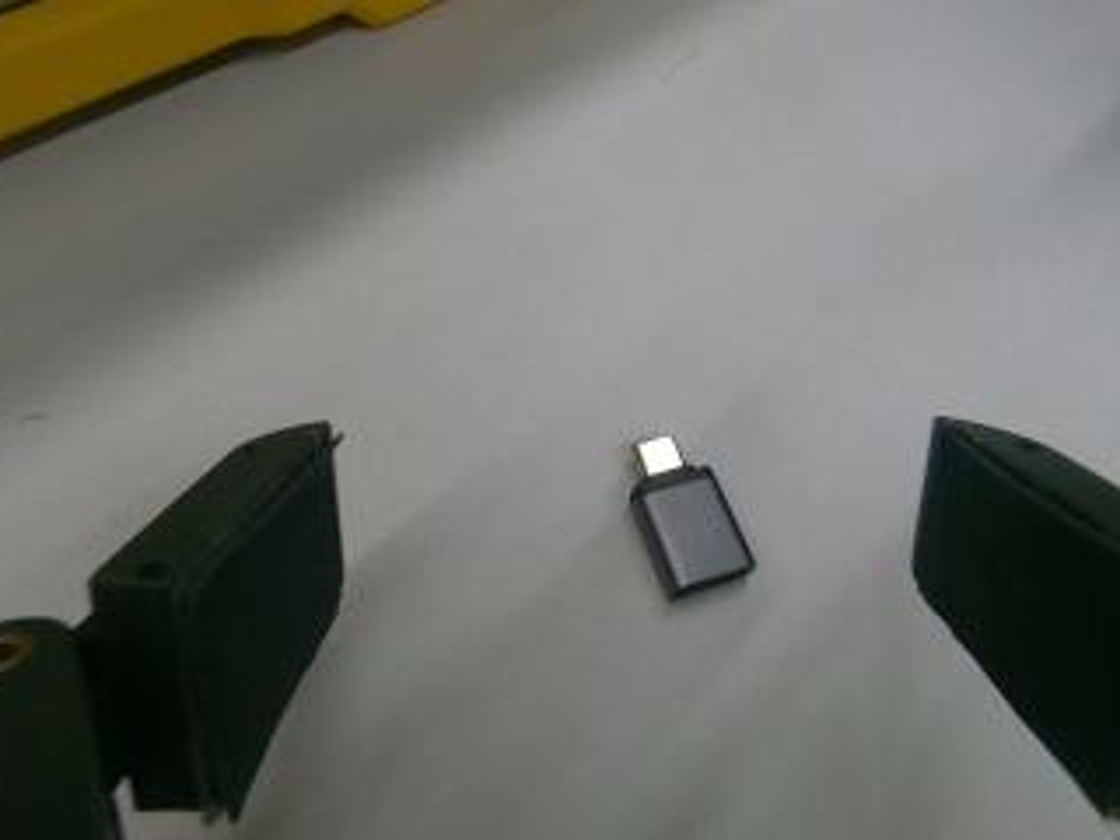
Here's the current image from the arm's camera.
Please estimate the real-world length of the small grey metal USB adapter, taking its longest visible dimension.
(A) 0.110 m
(B) 0.222 m
(C) 0.054 m
(D) 0.027 m
-> D
I'd like to know the width of the small grey metal USB adapter.
(A) 0.014 m
(B) 0.029 m
(C) 0.059 m
(D) 0.119 m
-> A
what depth is the small grey metal USB adapter at
(A) 0.122 m
(B) 0.030 m
(C) 0.060 m
-> A
